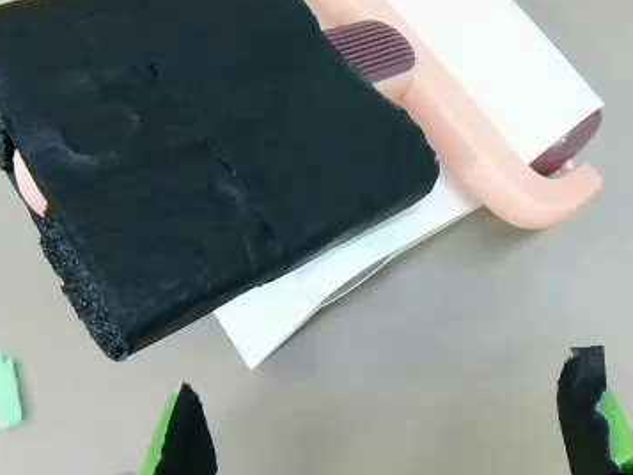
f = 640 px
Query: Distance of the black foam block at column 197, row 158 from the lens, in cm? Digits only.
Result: 12
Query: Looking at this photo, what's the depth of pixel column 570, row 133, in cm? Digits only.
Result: 18
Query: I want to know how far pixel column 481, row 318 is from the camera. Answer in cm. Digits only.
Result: 23
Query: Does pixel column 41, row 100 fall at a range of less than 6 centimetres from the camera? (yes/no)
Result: no
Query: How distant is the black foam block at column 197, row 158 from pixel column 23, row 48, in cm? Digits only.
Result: 4
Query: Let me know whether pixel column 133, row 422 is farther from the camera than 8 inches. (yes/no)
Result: yes
